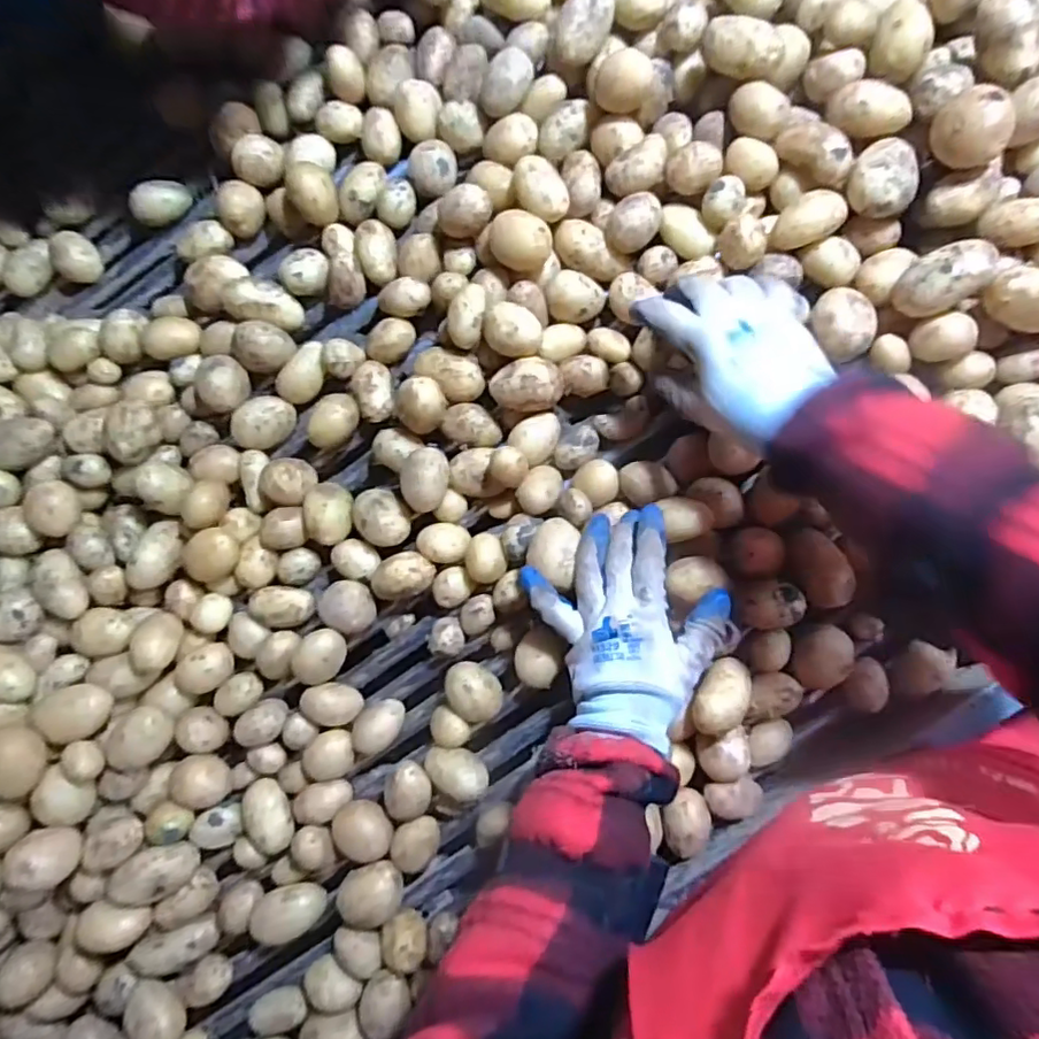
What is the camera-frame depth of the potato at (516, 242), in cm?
53.5
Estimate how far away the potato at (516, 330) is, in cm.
53.3
